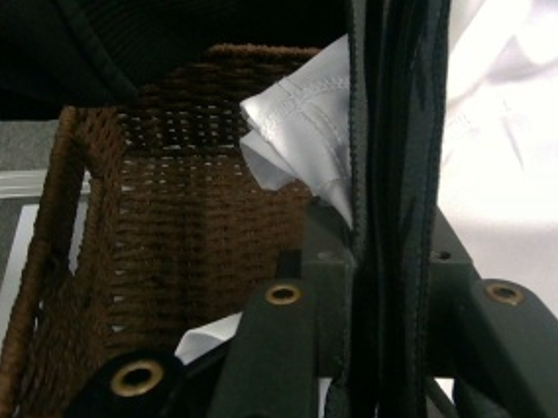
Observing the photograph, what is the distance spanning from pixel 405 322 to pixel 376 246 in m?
0.015

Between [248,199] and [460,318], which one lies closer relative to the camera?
[460,318]

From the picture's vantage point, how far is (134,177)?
15.36 inches

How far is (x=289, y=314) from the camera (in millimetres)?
66

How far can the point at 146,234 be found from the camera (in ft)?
1.168

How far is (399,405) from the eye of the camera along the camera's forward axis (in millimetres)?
72

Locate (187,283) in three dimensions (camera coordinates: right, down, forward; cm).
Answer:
(-6.7, 5.6, 33.1)

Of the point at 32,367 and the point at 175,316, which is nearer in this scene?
the point at 32,367

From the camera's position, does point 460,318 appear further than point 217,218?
No

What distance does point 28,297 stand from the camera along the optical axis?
0.203 metres

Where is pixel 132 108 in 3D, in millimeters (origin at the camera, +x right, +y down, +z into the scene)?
(-120, -83, 369)

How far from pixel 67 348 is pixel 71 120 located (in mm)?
133

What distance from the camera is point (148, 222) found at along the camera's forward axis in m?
0.363

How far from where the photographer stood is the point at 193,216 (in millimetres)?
368

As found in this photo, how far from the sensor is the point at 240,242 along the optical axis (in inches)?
13.96

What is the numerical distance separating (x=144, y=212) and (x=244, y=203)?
0.270 ft

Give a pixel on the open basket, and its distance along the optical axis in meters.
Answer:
[156,210], 0.370 meters
